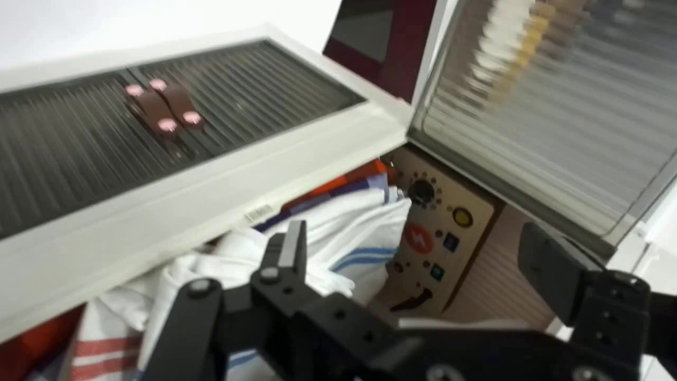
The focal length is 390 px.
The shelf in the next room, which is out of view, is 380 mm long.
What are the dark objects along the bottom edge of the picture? Parts of a black gripper
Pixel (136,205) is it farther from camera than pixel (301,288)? Yes.
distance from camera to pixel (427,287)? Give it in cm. ~48.6 centimetres.
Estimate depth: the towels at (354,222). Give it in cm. ~36.8 centimetres.
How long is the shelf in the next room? 380 mm
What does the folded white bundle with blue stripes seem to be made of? Fabric
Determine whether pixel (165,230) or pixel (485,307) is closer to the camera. Pixel (165,230).
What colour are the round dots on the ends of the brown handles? The round dots are pink.
